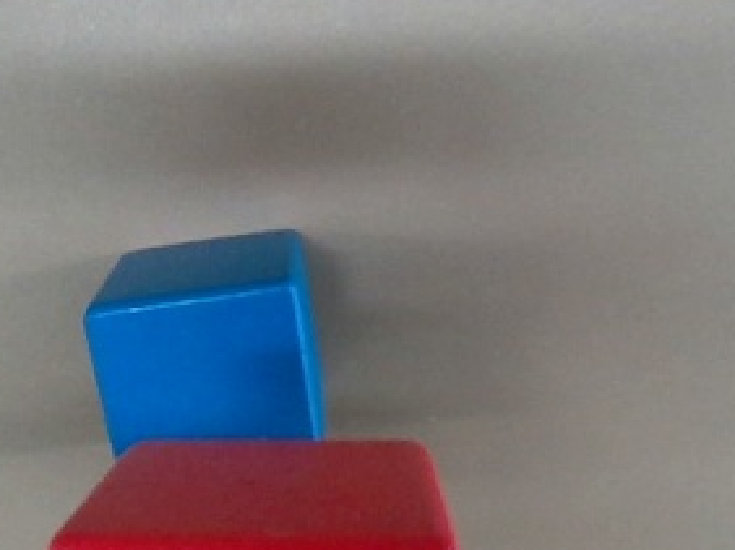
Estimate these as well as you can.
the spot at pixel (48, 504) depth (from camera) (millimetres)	290
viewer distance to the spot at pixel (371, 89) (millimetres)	262
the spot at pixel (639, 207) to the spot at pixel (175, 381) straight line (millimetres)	133
